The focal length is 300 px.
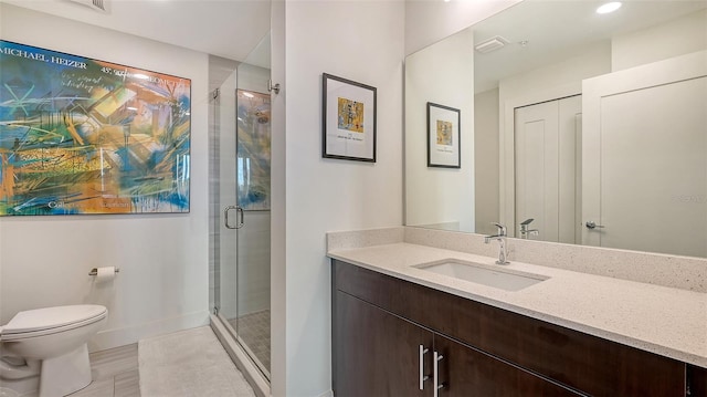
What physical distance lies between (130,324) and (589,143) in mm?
3268

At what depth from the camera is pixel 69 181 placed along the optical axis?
217 cm

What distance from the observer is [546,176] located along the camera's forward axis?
1.42 meters

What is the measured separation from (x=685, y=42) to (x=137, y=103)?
3222 mm

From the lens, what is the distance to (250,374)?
191cm

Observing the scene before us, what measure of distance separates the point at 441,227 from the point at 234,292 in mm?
1759

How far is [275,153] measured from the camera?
164 centimetres

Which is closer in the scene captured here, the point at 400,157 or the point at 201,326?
the point at 400,157

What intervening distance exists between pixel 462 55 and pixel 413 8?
0.54 meters

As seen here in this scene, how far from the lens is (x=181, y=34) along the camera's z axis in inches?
94.1

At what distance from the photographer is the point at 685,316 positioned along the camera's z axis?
79cm

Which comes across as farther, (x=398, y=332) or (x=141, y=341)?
(x=141, y=341)

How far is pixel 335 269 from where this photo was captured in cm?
165

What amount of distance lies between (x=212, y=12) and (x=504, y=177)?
2.18 m

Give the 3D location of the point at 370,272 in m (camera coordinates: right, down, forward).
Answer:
(0.08, 0.35, 1.41)

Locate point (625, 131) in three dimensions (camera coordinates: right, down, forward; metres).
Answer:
(1.06, -0.26, 1.18)

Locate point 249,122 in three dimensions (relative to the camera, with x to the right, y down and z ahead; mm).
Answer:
(-814, -594, 2348)

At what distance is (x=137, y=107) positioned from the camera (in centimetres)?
243

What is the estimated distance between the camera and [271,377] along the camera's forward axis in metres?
1.70

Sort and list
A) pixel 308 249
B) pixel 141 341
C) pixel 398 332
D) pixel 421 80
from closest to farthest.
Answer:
pixel 398 332
pixel 308 249
pixel 421 80
pixel 141 341

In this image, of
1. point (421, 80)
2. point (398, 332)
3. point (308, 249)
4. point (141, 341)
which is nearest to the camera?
point (398, 332)

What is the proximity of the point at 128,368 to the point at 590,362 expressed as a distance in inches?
104

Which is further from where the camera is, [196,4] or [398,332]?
[196,4]
